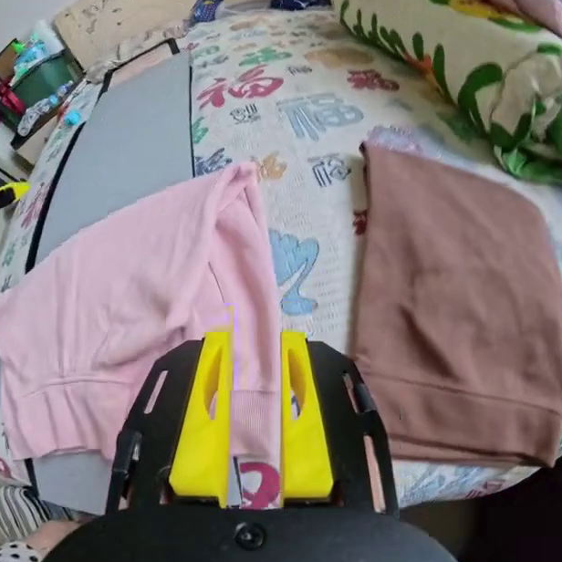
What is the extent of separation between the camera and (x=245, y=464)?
307mm

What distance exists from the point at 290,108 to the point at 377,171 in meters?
0.33

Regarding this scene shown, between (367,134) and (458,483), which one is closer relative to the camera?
(458,483)

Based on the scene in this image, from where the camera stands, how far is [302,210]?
46.2cm

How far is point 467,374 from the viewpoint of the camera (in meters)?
0.29

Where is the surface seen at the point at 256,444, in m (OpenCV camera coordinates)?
(-0.031, 0.223, 0.305)

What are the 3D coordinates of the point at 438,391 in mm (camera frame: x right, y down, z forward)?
(220, 137, 295)

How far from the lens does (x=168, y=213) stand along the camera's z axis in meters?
0.48

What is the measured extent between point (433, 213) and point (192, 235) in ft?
1.37

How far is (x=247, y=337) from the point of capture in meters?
0.38

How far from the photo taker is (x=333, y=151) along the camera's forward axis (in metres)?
0.51

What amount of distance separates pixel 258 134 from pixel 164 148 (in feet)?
0.84

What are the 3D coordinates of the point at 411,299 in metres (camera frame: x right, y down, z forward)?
(0.193, 0.020, 0.358)

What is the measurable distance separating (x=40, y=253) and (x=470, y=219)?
1071 millimetres

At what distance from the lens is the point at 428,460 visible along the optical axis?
0.27 metres

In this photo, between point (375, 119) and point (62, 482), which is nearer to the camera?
point (62, 482)

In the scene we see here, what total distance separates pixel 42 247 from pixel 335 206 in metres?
0.83

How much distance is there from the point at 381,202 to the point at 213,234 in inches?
11.64

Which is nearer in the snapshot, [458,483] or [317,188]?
[458,483]

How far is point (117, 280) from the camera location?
42.9cm

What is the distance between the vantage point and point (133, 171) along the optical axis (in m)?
0.61
